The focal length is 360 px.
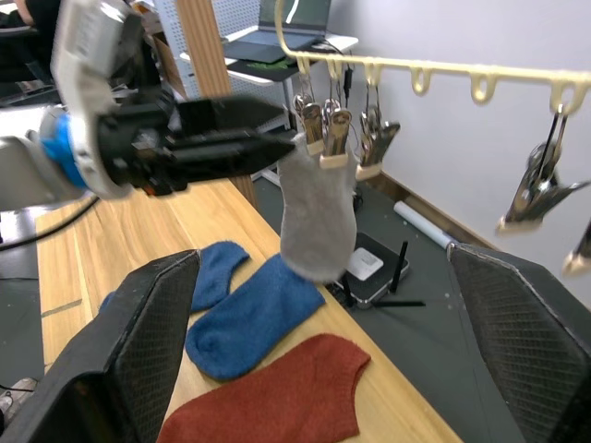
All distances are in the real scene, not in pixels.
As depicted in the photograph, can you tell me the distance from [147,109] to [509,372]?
0.654ft

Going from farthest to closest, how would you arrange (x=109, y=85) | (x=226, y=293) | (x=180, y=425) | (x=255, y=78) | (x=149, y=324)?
(x=255, y=78) → (x=226, y=293) → (x=180, y=425) → (x=109, y=85) → (x=149, y=324)

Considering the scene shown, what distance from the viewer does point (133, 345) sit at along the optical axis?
6.3cm

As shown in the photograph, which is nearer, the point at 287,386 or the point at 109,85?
the point at 109,85

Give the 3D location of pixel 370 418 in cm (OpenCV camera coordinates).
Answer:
(5.9, 15.7, 28.3)

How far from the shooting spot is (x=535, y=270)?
7.5 cm

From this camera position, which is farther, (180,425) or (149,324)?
(180,425)

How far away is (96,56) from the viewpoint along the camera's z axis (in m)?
0.175

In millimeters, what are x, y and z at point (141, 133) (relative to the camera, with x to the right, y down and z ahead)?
(-84, -47, 198)

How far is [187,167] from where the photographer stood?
0.199 metres

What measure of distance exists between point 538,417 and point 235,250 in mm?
395

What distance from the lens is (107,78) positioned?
0.618ft

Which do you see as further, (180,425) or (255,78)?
(255,78)

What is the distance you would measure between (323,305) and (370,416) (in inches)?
4.80

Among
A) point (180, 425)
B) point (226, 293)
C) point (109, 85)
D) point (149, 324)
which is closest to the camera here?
point (149, 324)

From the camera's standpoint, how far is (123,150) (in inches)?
7.76

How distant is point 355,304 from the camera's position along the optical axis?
1.054 m

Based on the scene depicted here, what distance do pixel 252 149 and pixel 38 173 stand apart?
0.413 ft

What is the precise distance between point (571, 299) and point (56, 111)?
0.807 feet

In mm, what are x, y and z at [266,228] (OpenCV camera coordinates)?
(-39, 13, 482)

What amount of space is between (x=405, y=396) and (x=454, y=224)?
1.057m

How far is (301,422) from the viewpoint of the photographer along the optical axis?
11.18 inches

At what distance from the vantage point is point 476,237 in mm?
1176
